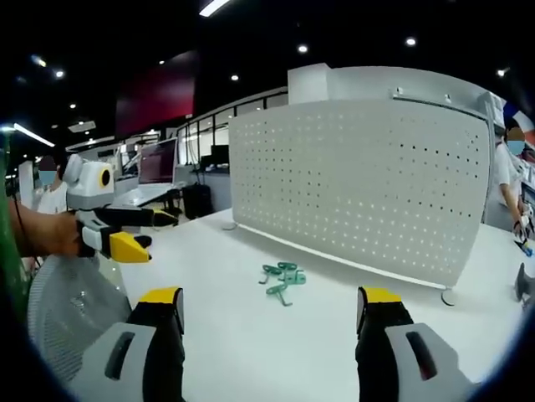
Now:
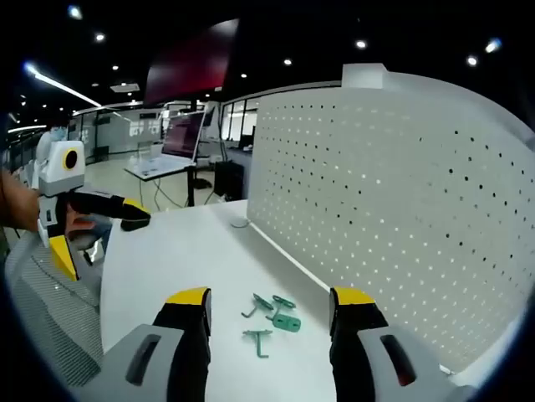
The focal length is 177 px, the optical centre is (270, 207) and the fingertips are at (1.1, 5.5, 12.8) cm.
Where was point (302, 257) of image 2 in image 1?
[291, 238]
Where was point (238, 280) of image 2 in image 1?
[245, 264]
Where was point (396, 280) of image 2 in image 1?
[371, 238]
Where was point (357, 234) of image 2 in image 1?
[331, 213]
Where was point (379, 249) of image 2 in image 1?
[352, 221]
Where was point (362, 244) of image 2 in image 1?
[337, 220]
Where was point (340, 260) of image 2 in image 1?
[325, 236]
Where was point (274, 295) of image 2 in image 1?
[279, 262]
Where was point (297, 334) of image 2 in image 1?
[305, 285]
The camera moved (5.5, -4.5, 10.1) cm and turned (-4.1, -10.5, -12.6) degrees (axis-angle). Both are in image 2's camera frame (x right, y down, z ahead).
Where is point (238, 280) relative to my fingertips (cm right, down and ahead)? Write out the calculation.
In image 1: (245, 264)
Lens distortion: too large to triangulate
Estimated depth ≈ 31.7 cm
Right of the camera ≈ -6.1 cm
Down from the camera ≈ 14.2 cm
From the fingertips = (right, down, depth) - fingertips = (-6.1, 14.2, 31.7) - (1.1, 5.5, 12.8) = (-7.2, 8.7, 18.9) cm
Would the fingertips close on that exact spot? no
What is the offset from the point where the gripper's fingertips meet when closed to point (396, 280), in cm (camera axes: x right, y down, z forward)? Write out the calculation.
In image 1: (371, 238)
Lens distortion: too large to triangulate
Estimated depth ≈ 20.2 cm
Right of the camera ≈ 19.3 cm
Down from the camera ≈ 11.1 cm
From the fingertips = (right, down, depth) - fingertips = (19.3, 11.1, 20.2) - (1.1, 5.5, 12.8) = (18.2, 5.6, 7.4) cm
Would the fingertips close on that exact spot? no
